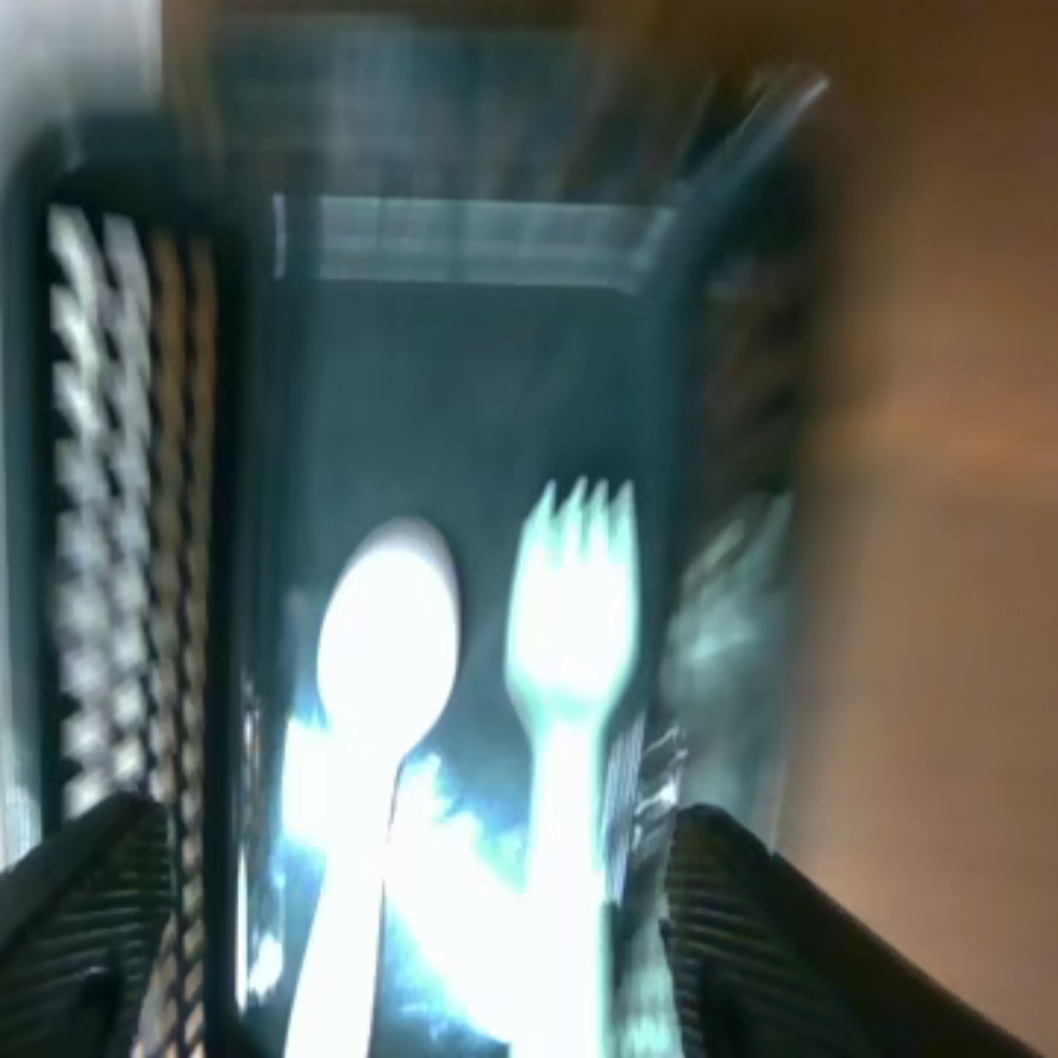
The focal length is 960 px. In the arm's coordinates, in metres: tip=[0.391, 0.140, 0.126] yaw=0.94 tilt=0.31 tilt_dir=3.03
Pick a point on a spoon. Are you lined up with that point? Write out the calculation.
Spoon: at (392, 621)
Spot straight below the gripper: (503, 581)
Gap right in the image ≈ -0.027 m
Gap up in the image ≈ -0.011 m
Image right, in the arm's axes = (cos(yaw), sin(yaw)) = (cos(0.94), sin(0.94)) = (0.590, 0.808)
Image up, in the arm's axes = (-sin(yaw), cos(yaw)) = (-0.808, 0.590)
Move = gap right × image right + gap up × image up = -0.027 × (0.590, 0.808) + (-0.011) × (-0.808, 0.590) = (-0.007, -0.028) m
Goal = tip + move = (0.391, 0.140) + (-0.007, -0.028) = (0.384, 0.112) m
Length of the move = √((-0.007)² + (-0.028)²) = 0.029 m
Lined up (within 0.02 m)? 0.029 ≥ 0.02, so no
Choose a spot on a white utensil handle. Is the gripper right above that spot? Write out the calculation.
White utensil handle: at (568, 912)
Spot straight below the gripper: (503, 581)
Gap right in the image ≈ 0.018 m
Gap up in the image ≈ -0.086 m
Image right, in the arm's axes = (cos(yaw), sin(yaw)) = (cos(0.94), sin(0.94)) = (0.590, 0.808)
Image up, in the arm's axes = (-sin(yaw), cos(yaw)) = (-0.808, 0.590)
Move = gap right × image right + gap up × image up = 0.018 × (0.590, 0.808) + (-0.086) × (-0.808, 0.590) = (0.080, -0.036) m
Goal = tip + move = (0.391, 0.140) + (0.080, -0.036) = (0.471, 0.104) m
Length of the move = √(0.080² + (-0.036)²) = 0.088 m
Lined up (within 0.02 m)? 0.088 ≥ 0.02, so no
